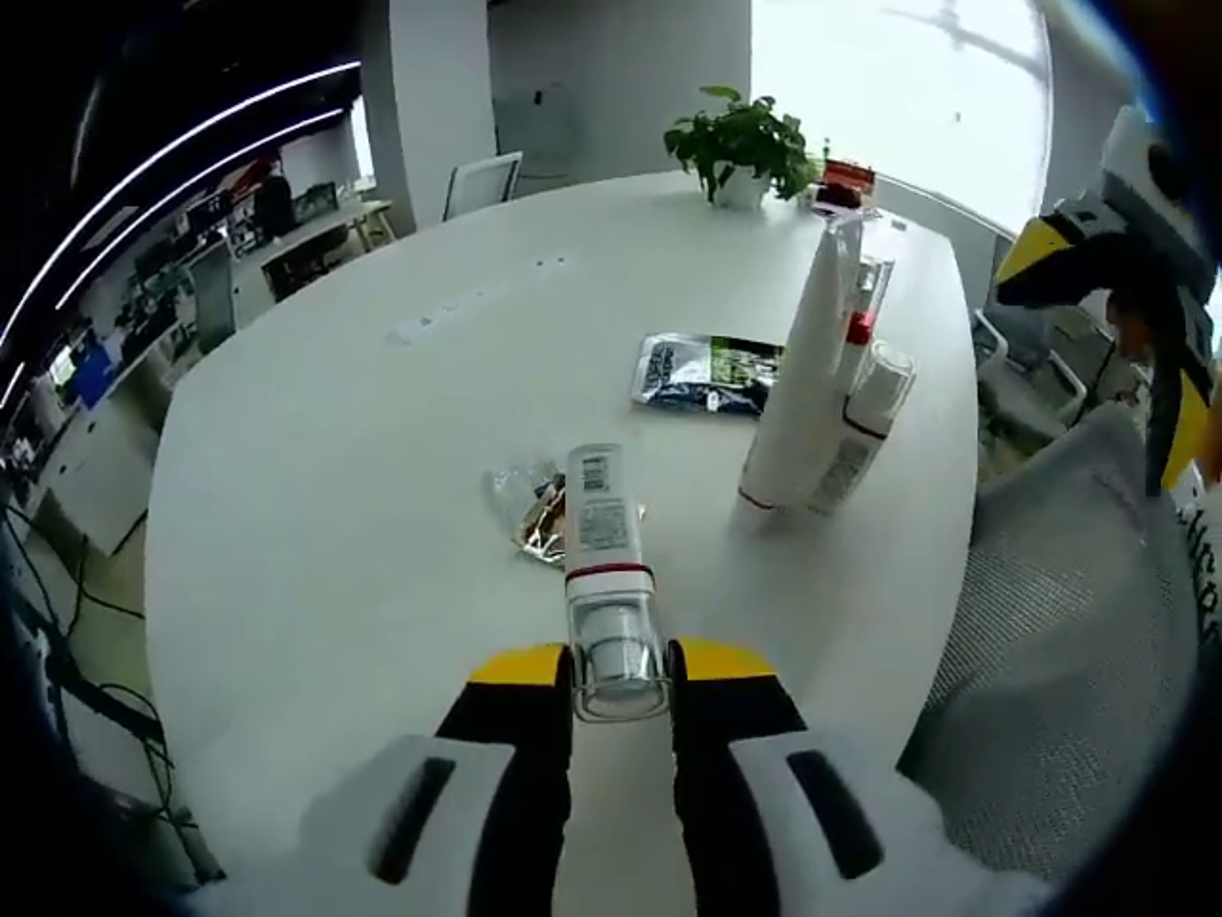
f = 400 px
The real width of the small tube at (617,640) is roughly 3 centimeters.
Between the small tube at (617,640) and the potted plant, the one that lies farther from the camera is the potted plant.
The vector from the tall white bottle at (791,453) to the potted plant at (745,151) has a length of 89 centimeters.
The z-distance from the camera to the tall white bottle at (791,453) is 18 centimeters.
